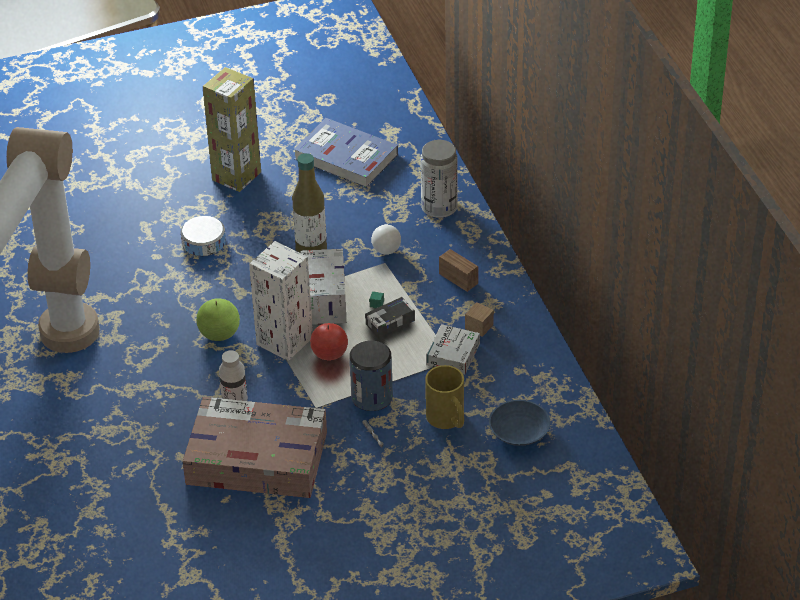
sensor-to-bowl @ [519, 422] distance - 12.3 ft.
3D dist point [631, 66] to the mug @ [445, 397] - 2.2 ft.
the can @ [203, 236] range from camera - 13.3 ft.
